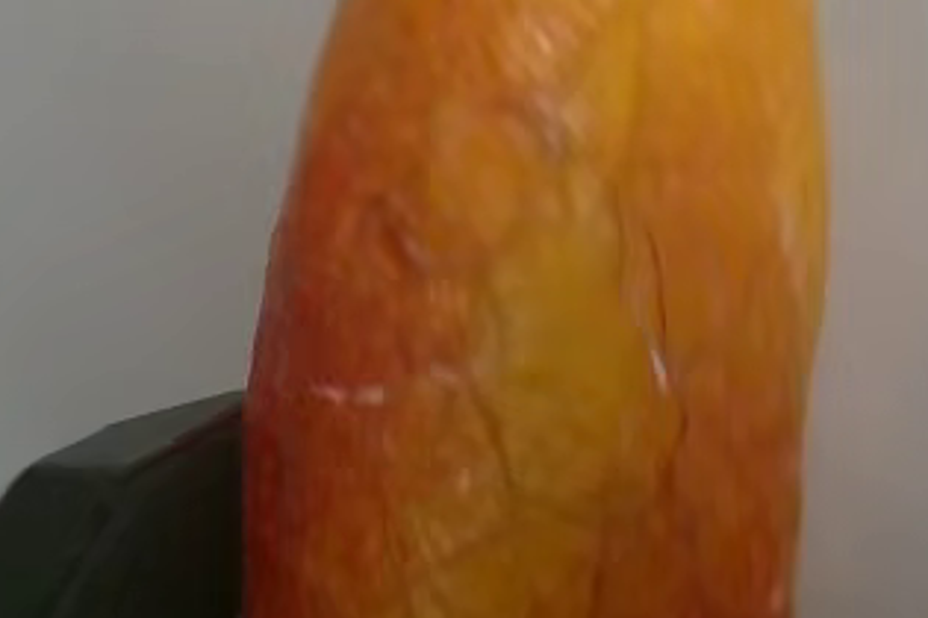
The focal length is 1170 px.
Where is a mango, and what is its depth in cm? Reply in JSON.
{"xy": [528, 419], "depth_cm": 6.7}
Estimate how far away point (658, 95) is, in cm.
7.1
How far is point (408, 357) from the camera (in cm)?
6.8
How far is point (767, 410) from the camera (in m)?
0.075
